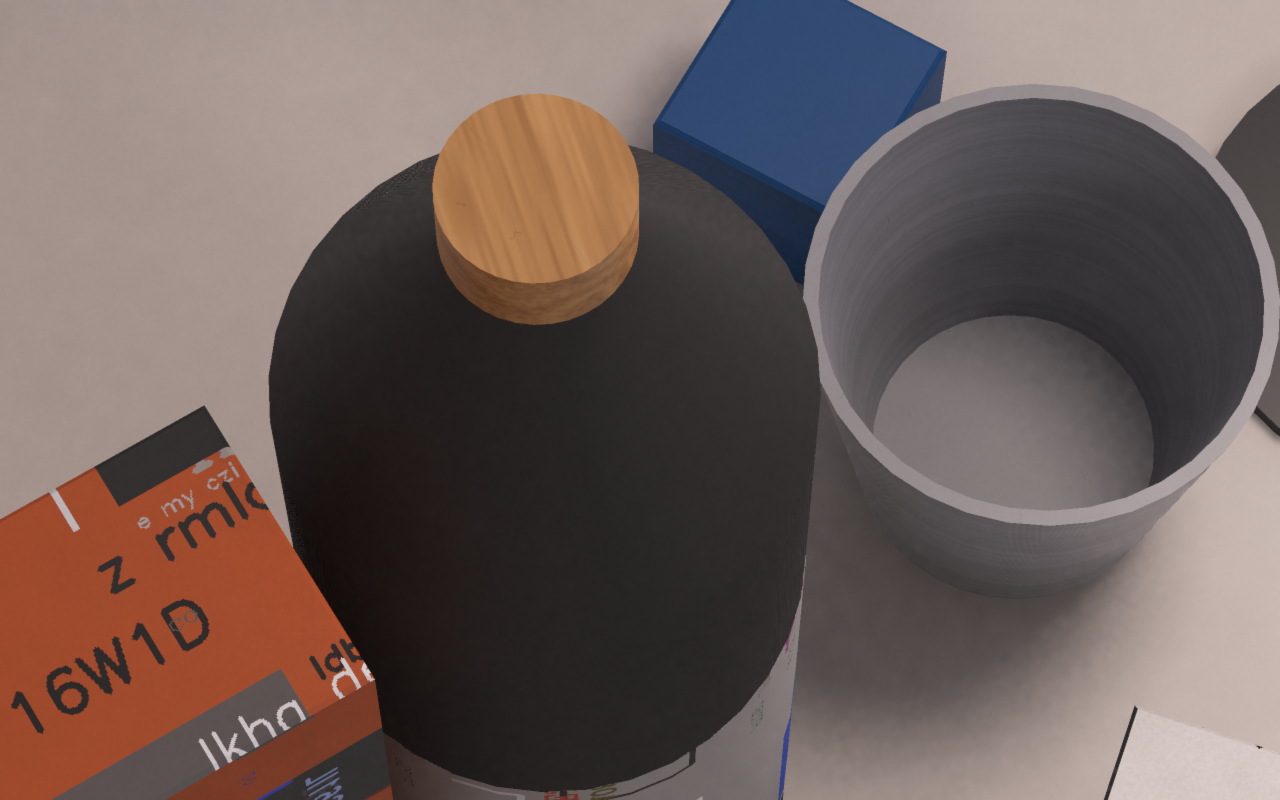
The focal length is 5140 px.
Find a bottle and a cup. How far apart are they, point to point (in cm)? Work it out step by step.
Bottle: pixel (556, 465), depth: about 77.8 cm
Cup: pixel (1036, 330), depth: about 106.8 cm
Offset in the image plane: about 9.8 cm
Depth offset = 106.8 - 77.8 = 29.0 cm
Total distance = sqrt(offset in the image plane^2 + depth offset^2) = sqrt(9.8^2 + 29.0^2) = 30.6 cm
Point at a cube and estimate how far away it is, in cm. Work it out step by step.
Position in the image: (793, 107)
Edge pixels: (704, 42), (859, 157)
Size in pixels = sqrt((859 - 704)^2 + (157 - 42)^2) = 193 px
Real size: about 4.0 cm
Distance from the camera = focal length * real size / size in pixels = 5140 * 4.0 / 193 = 106.5 cm
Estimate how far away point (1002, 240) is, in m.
1.044
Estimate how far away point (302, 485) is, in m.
0.808
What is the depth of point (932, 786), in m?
1.037
